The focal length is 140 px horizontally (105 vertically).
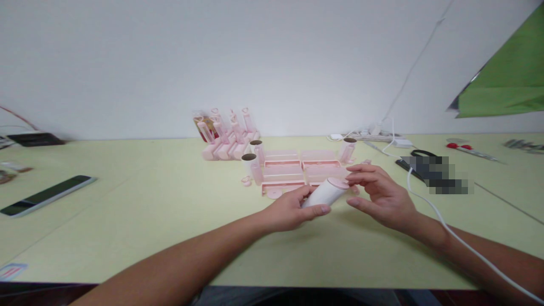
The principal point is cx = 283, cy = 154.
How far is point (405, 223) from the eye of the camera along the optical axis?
197 mm

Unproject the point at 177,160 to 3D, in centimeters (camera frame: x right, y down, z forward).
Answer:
(-38.9, 2.8, 51.0)

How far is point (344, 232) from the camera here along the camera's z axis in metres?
0.274

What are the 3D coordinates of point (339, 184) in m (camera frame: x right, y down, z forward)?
(0.099, 0.069, 0.244)

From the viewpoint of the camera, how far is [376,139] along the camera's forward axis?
2.011ft

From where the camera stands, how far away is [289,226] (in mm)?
228

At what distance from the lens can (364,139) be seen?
61.5 cm

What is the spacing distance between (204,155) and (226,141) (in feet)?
0.323

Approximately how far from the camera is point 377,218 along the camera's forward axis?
0.199 meters

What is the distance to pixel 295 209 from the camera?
0.242m

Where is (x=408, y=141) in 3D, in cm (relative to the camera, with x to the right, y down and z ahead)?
(50.2, -7.0, 55.9)

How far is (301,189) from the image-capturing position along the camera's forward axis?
0.901 ft

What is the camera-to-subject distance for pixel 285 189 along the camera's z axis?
0.367 meters
